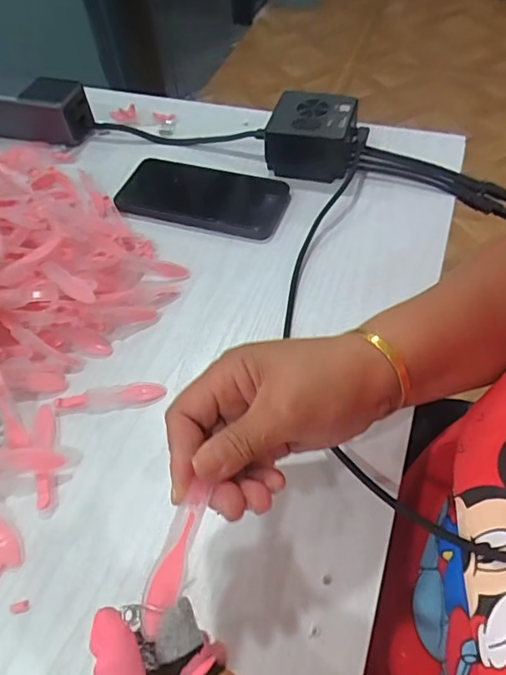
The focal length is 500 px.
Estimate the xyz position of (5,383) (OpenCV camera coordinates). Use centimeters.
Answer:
(-17.7, 3.3, 35.7)

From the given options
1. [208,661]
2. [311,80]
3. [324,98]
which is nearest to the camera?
[208,661]

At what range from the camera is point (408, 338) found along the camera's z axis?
0.26 metres

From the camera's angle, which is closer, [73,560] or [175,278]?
[73,560]

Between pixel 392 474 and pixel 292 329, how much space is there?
130mm

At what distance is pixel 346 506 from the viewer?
30.4cm

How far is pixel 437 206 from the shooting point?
45.9 cm

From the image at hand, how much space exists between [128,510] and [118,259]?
0.20 meters

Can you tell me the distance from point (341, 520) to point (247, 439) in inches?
4.24

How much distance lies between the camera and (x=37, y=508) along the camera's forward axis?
1.028 feet

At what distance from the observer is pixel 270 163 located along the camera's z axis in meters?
0.49

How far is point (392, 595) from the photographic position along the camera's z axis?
324 mm

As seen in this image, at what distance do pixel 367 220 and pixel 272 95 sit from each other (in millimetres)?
2200

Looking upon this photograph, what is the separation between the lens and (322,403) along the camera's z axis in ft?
0.74

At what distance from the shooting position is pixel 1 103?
21.37 inches

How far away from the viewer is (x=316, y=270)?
41.6 cm

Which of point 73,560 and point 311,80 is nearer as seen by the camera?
point 73,560

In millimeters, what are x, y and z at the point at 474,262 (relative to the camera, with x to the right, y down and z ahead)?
(142, -48, 320)

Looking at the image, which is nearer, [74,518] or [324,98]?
[74,518]

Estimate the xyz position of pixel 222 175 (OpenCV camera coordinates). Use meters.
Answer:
(-0.030, -0.160, 0.490)

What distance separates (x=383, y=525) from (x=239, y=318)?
7.30 inches

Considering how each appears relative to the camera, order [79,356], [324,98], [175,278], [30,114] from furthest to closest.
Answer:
1. [30,114]
2. [324,98]
3. [175,278]
4. [79,356]

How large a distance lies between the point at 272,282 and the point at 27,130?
0.36 meters
